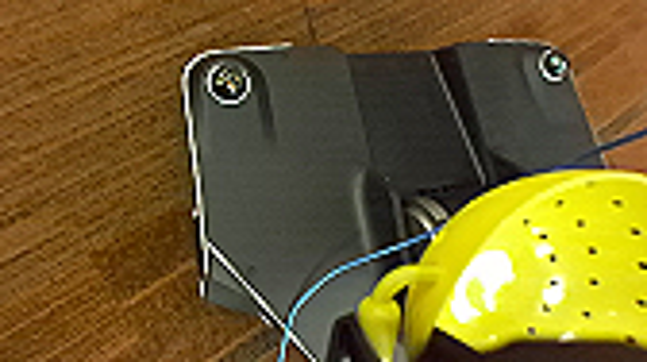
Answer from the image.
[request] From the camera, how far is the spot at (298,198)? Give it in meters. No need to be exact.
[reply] About 0.43 metres.
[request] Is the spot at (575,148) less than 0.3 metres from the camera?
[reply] no
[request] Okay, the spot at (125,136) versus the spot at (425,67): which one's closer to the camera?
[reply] The closer one is the spot at (425,67).
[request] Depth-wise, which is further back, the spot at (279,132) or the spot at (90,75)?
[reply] The spot at (90,75) is more distant.
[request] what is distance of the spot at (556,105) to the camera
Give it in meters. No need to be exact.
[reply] Looks like 0.59 metres.
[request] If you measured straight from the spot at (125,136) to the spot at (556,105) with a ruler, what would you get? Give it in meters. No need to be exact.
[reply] ~0.79 metres
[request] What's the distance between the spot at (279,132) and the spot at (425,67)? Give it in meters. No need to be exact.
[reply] Estimated: 0.29 metres.
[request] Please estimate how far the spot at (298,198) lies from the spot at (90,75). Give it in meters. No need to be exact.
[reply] Best guess: 0.54 metres.
